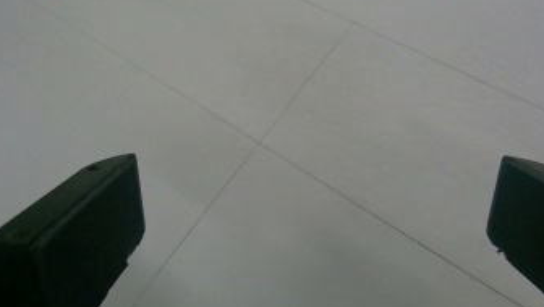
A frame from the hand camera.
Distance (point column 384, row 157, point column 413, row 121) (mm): 25
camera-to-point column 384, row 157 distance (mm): 171
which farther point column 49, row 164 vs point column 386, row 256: point column 49, row 164
